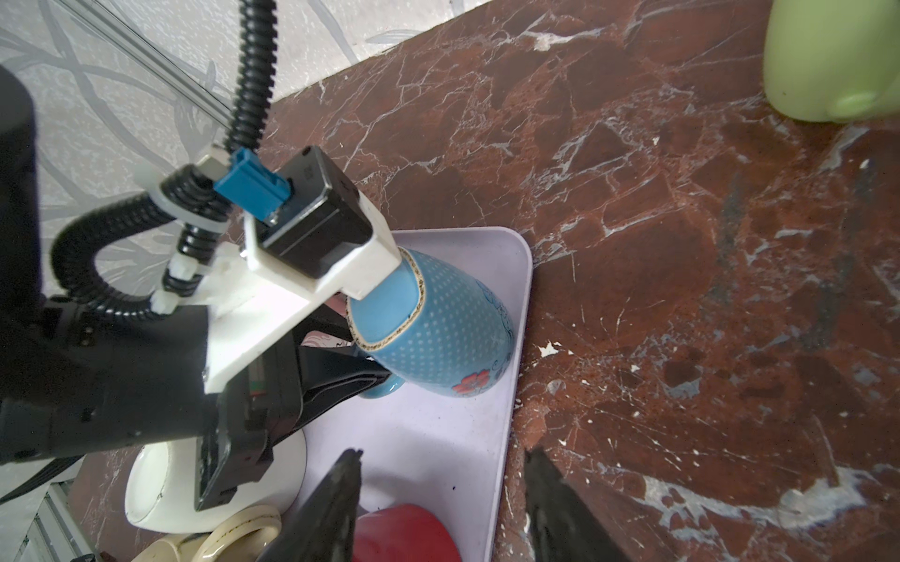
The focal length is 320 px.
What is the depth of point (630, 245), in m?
0.22
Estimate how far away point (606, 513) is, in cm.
17.7
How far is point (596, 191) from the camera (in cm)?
24.3
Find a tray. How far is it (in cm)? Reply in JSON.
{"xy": [432, 441], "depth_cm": 23.7}
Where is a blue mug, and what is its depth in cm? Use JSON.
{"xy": [432, 324], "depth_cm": 15.9}
